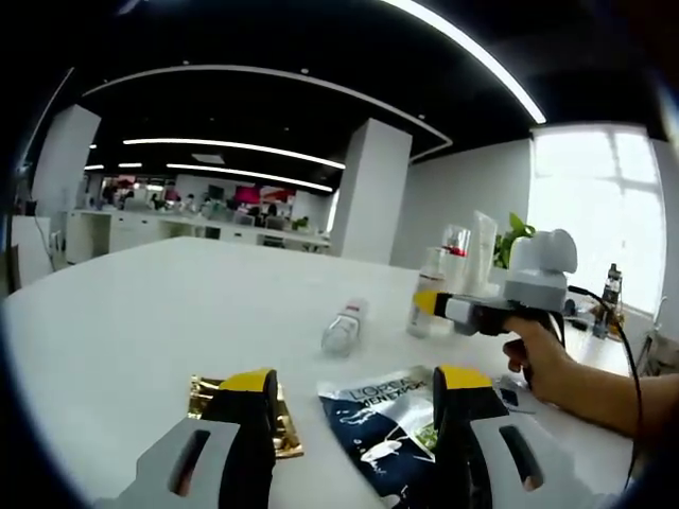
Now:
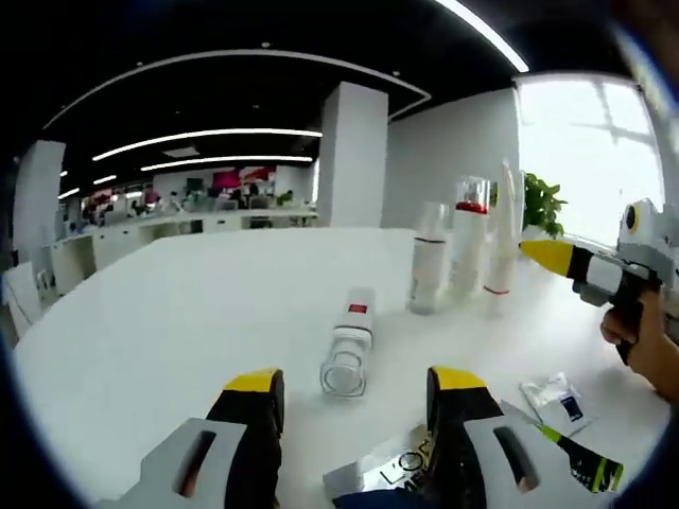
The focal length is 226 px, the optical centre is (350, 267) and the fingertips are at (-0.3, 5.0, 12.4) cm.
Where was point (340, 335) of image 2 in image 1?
[331, 330]
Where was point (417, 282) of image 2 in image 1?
[418, 310]
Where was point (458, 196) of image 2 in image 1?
[443, 241]
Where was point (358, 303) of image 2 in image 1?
[352, 306]
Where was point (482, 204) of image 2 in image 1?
[461, 248]
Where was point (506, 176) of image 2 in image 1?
[478, 226]
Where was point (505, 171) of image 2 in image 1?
[478, 222]
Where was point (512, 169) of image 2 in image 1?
[486, 220]
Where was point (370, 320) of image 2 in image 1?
[361, 318]
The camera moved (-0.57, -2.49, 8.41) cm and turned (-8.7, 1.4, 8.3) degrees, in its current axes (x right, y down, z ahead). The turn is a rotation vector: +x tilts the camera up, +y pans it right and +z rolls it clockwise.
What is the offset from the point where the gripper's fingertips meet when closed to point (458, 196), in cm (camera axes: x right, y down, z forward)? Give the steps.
Same point in image 1: (443, 241)
Lens distortion: too large to triangulate
Estimated depth ≈ 26.5 cm
Right of the camera ≈ 14.4 cm
Down from the camera ≈ -9.5 cm
From the fingertips = (right, down, depth) − fingertips = (14.4, -9.5, 26.5) − (-0.3, 5.0, 12.4) = (14.7, -14.5, 14.1) cm
Between the fingers? no
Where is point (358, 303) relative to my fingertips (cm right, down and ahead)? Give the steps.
Same point in image 1: (352, 306)
Lens distortion: small
With the camera's turn undone = (352, 306) rotated by (8.7, -1.4, -8.3) degrees = (350, 271)
Shift in y = 271 − 303 = -32 px
Pixels from centre = 271 − 267 = 4 px
Depth = (focal length × move down − pixels from centre × move ahead) ÷ shift = (226 × (-2.49) − 4 × 8.41) ÷ (-32) = (-562.74 − 33.64) ÷ (-32) = -596.38 ÷ (-32) = 18.6 cm
Right of the camera = (x − centre x) × depth ÷ focal length = (358 − 350) × 18.6 ÷ 226 = 0.7 cm
Down from the camera = (y − centre y) × depth ÷ focal length = (303 − 267) × 18.6 ÷ 226 = 3.0 cm
From the fingertips = (right, down, depth) − fingertips = (0.7, 3.0, 18.6) − (-0.3, 5.0, 12.4) = (1.0, -2.0, 6.2) cm
Between the fingers? no
